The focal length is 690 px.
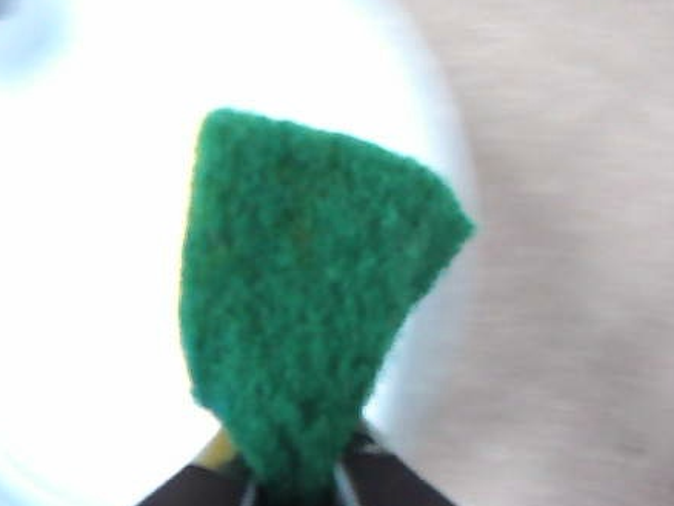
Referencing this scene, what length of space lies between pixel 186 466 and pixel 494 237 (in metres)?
0.260

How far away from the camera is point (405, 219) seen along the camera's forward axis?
0.105m

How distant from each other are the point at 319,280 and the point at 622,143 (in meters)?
0.287

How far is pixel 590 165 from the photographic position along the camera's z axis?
342mm

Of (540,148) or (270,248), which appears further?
(540,148)

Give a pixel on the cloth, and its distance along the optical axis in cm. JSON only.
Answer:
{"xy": [305, 317], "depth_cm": 9.9}

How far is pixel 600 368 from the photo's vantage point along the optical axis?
0.301 metres

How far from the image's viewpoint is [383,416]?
0.997ft

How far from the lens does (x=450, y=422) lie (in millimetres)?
299

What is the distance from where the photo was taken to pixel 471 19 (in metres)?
0.389

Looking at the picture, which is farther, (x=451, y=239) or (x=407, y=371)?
(x=407, y=371)

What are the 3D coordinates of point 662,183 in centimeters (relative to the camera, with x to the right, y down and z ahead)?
(15.0, -3.2, 33.4)

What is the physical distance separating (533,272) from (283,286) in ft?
0.799

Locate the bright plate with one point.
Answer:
(48, 254)

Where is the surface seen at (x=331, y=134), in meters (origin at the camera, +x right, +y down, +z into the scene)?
(-0.001, -0.018, 0.107)

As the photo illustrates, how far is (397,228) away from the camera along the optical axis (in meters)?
0.105

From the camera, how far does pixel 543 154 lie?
0.348m

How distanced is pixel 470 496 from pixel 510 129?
179mm
